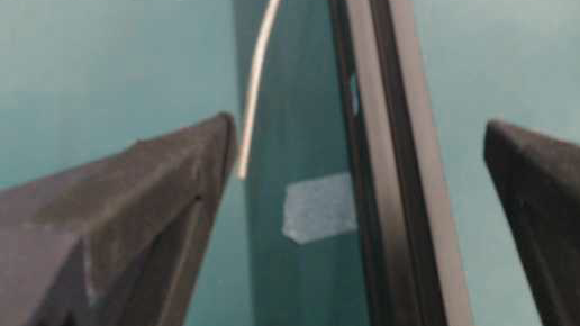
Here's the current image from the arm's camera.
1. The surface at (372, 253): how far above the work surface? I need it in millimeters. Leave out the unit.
29
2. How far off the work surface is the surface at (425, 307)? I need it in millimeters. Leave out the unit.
36
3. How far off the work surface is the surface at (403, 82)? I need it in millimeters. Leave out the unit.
35
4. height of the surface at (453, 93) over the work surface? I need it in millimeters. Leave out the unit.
0
